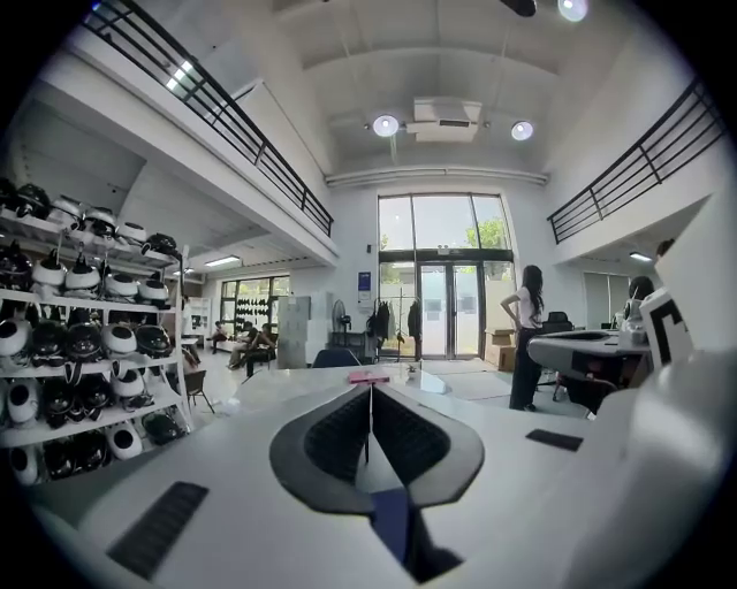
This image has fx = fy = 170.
The distance from the camera to point (348,177) is 428 cm.
Of the pair point (272,357) and point (381,251), the one farther out is point (381,251).
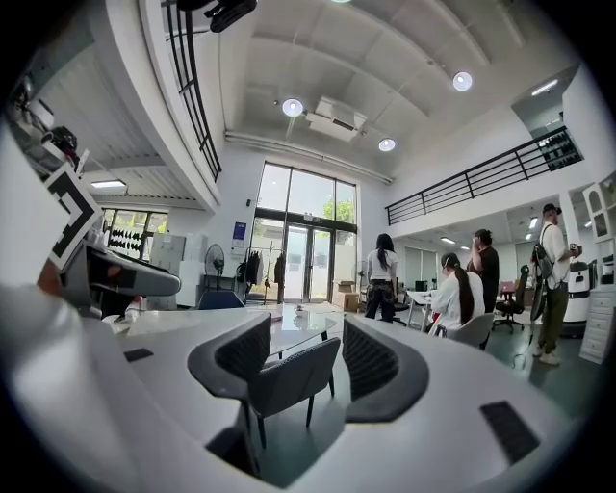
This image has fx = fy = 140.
The distance from the camera to point (328,203) is 505 cm.
Of the pair point (244,218) and point (381,216), the one farther out is point (381,216).
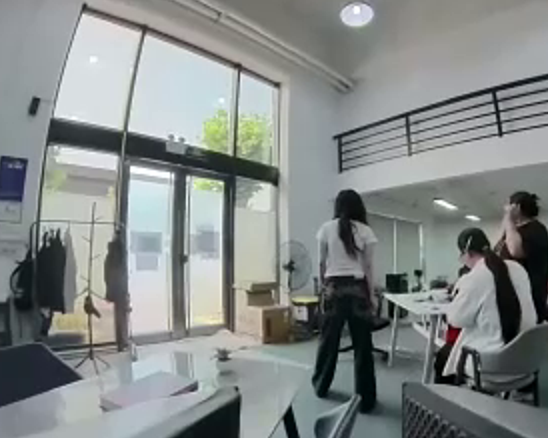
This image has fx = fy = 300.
The distance from the camera to point (231,163) is 488 cm.
Of the pair point (301,351) and point (417,187), the one farther out is point (417,187).
